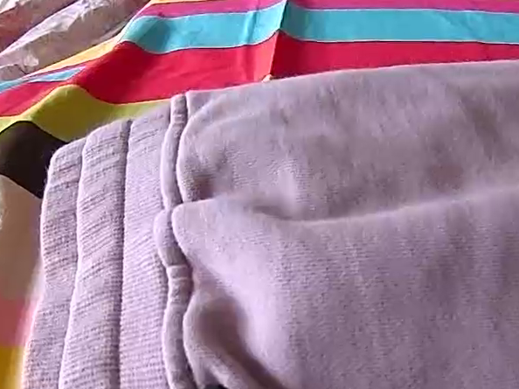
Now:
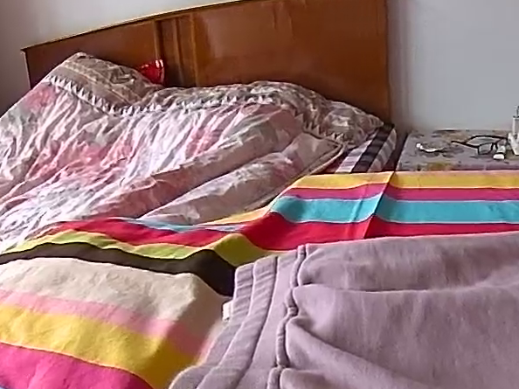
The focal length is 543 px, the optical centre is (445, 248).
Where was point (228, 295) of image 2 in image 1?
[57, 198]
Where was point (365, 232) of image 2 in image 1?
[271, 60]
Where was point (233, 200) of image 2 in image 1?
[79, 35]
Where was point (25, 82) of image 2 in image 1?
out of view
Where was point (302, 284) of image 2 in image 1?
[191, 196]
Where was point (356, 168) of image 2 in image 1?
out of view
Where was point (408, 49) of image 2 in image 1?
out of view
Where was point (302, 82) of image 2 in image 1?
out of view
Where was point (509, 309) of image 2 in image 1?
out of view
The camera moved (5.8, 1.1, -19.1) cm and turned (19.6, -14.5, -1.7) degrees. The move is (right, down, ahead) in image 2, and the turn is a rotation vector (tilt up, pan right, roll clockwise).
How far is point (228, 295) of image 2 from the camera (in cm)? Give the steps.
Same point in image 1: (57, 198)
Lens distortion: too large to triangulate
Depth ≈ 44.0 cm
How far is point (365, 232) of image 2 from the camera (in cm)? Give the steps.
Same point in image 1: (271, 60)
Lens distortion: too large to triangulate
Depth ≈ 52.8 cm
